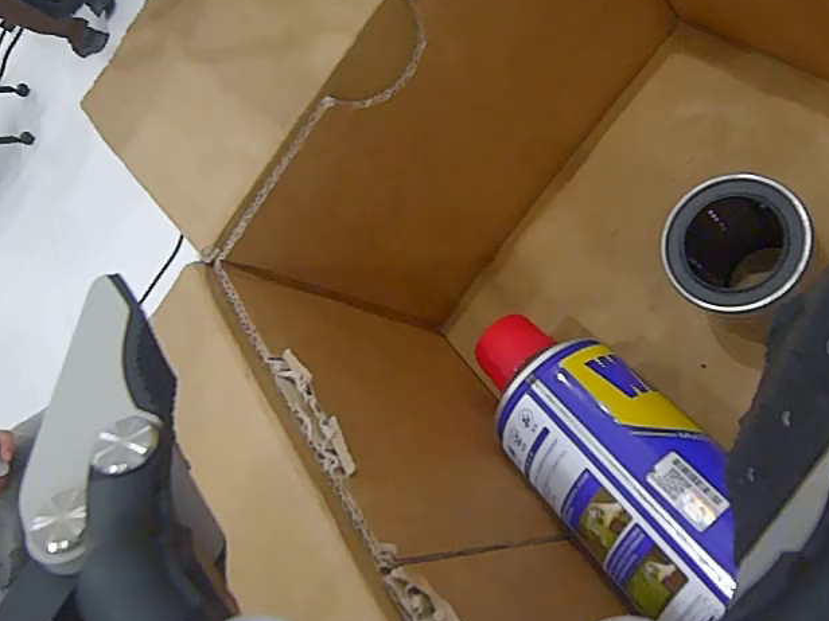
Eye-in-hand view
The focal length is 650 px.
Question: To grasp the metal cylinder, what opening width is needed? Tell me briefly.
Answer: roughly 0.052 m

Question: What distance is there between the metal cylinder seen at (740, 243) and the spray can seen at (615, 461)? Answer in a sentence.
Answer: I get 0.101 m.

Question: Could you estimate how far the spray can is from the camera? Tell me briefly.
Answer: Somewhere near 0.231 m.

